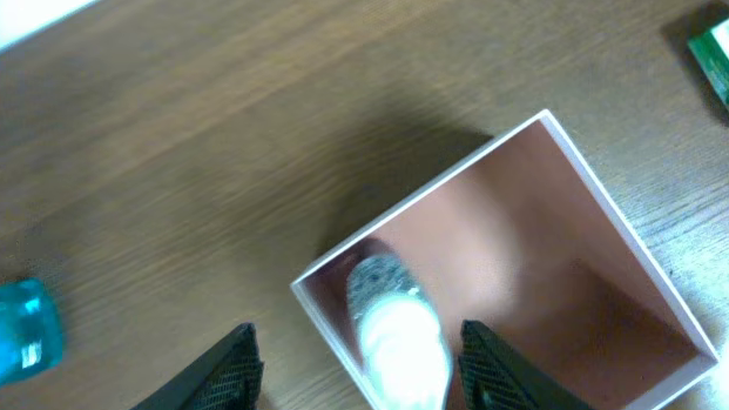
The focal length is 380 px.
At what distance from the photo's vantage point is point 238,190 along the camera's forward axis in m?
0.329

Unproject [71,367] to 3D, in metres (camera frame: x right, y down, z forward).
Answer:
(-0.257, 0.142, 0.329)

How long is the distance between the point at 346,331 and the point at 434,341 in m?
0.095

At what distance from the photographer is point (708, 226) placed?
32.4 centimetres

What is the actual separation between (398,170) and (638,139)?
209 mm

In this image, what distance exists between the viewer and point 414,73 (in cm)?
32.9

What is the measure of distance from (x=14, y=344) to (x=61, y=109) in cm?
19.5

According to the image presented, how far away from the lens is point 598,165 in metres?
0.327

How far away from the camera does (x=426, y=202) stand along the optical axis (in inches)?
12.89

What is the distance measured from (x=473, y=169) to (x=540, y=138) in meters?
0.075

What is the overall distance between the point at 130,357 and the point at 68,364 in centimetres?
5.6

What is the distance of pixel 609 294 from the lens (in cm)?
31.6

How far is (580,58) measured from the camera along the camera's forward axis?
1.076ft

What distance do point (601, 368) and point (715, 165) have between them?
0.202 m

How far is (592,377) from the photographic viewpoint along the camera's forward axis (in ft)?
0.950

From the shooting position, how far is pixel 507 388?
6.6cm

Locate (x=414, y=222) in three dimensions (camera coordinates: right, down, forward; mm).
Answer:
(43, 15, 328)

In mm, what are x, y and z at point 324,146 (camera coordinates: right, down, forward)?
(-34, -50, 328)
